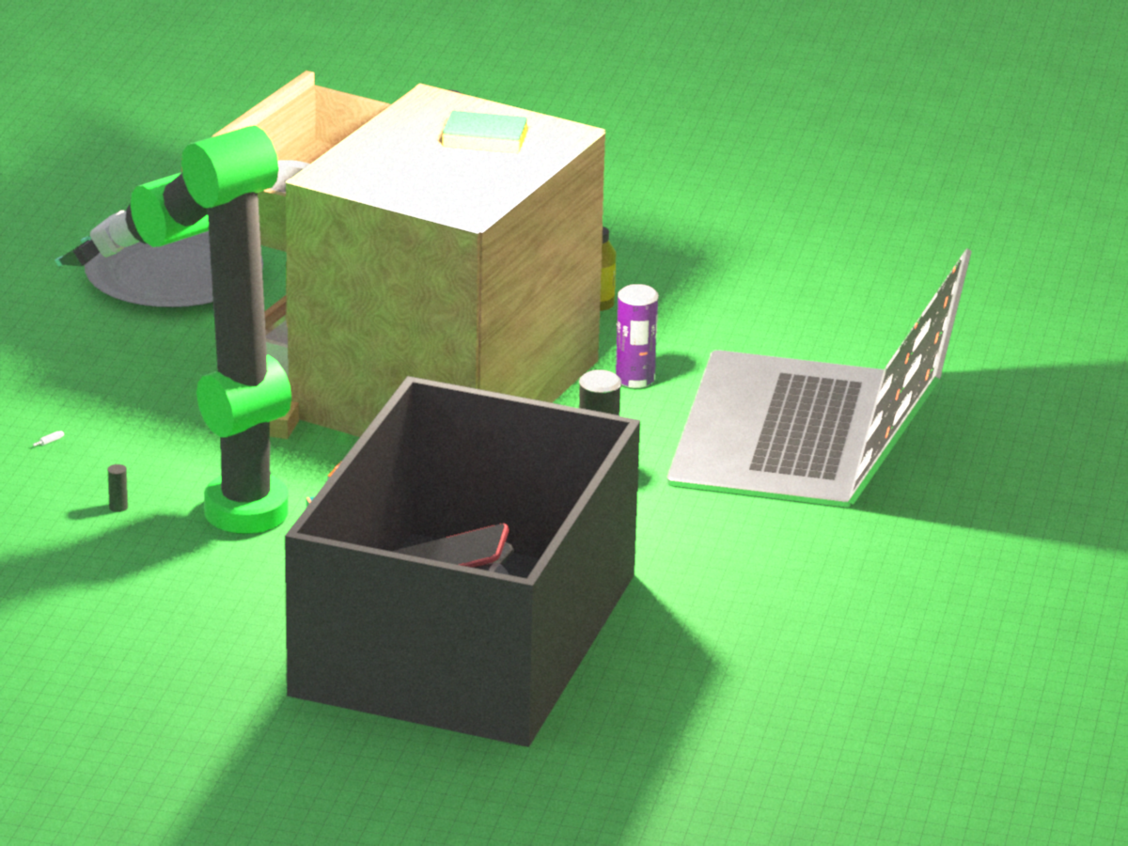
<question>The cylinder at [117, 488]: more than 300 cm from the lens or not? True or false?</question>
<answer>True</answer>
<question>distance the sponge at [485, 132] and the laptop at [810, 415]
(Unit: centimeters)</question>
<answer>About 57 cm, straight-line.</answer>
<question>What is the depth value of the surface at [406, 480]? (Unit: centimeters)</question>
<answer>Depth: 483 cm.</answer>
